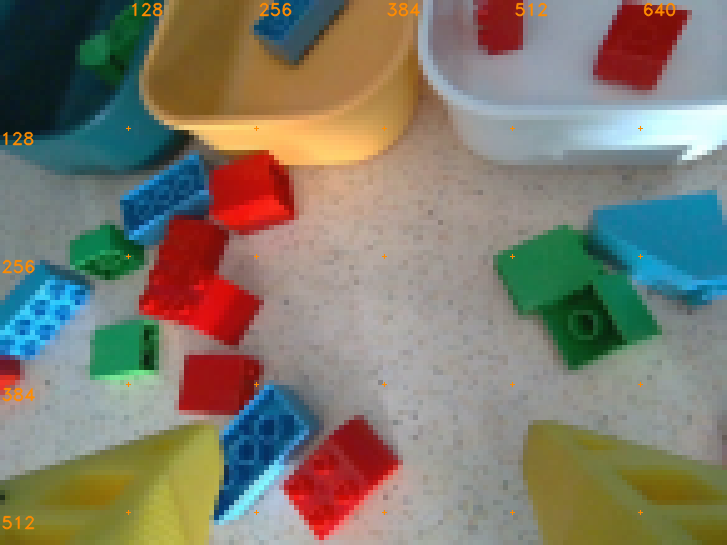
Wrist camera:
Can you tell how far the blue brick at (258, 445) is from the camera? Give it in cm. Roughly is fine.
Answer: Roughly 22 centimeters from the viewpoint.
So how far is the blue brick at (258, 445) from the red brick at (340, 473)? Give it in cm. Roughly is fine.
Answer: About 4 centimeters, straight-line.
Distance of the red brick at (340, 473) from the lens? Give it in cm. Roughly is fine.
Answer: Maybe 20 centimeters.
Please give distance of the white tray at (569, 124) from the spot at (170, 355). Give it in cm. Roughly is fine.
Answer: That's roughly 25 centimeters.
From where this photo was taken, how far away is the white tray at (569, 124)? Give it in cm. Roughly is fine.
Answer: Roughly 19 centimeters.
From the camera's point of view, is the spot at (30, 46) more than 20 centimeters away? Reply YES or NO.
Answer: YES
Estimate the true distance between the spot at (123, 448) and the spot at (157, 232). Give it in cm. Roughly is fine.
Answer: approx 24 centimeters
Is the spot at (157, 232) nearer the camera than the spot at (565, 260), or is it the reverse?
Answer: It's the spot at (565, 260).
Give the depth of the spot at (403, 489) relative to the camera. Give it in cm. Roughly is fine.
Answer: The camera is 21 centimeters from the spot at (403, 489).
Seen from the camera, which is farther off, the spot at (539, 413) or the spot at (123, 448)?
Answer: That would be the spot at (539, 413).
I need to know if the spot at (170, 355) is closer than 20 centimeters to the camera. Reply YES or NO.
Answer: NO
